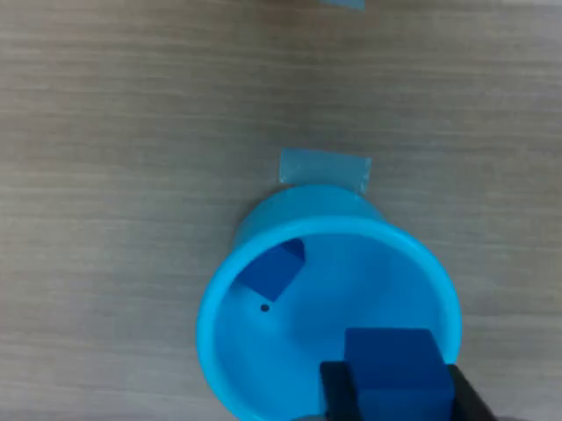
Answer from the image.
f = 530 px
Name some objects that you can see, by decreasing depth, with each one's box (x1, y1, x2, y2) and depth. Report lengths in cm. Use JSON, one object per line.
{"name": "light blue cup", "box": [197, 185, 462, 421], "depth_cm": 26.7}
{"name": "blue tape", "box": [279, 148, 372, 193], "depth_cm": 25.7}

